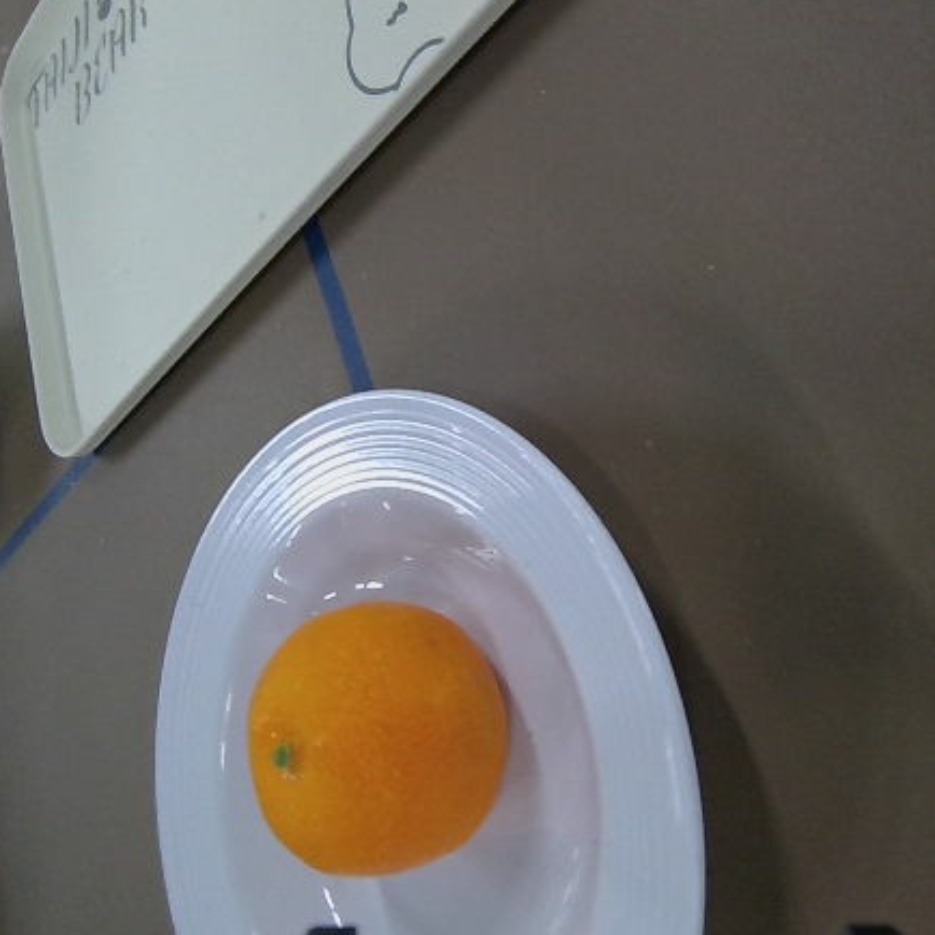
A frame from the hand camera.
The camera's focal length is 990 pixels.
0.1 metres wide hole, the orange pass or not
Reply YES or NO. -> YES
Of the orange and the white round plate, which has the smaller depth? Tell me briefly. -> Pretty sure it's the orange.
